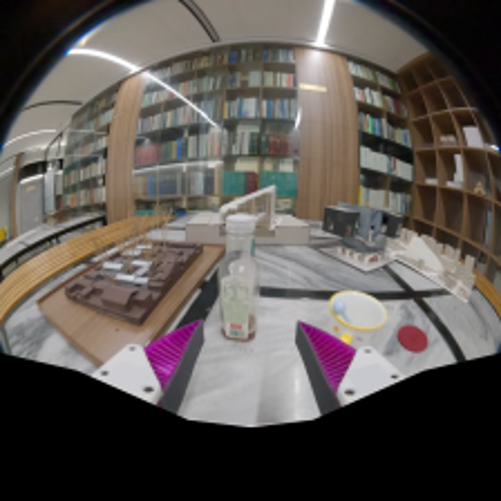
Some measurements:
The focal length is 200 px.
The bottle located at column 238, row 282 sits 277 millimeters from the camera.
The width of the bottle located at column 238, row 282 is 52 millimeters.
